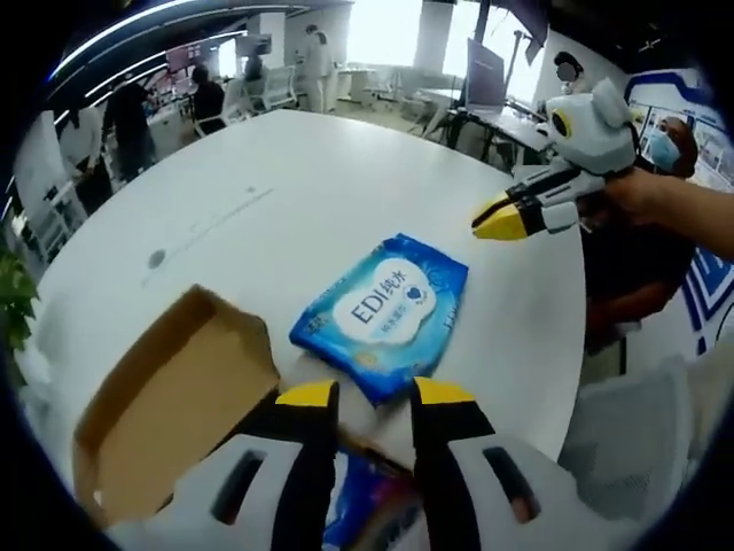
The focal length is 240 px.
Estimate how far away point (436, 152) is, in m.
0.564
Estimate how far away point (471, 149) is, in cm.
171.4
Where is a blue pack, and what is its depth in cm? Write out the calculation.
Location: (381, 326)
Endpoints: (344, 278), (442, 352)
Size in pixels = √((442 − 344)² + (352 − 278)²) = 123 px
True size ≈ 11.5 cm
Depth = focal length × true size ÷ size in pixels = 240 × 11.5 ÷ 123 = 22.4 cm
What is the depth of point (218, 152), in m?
0.523
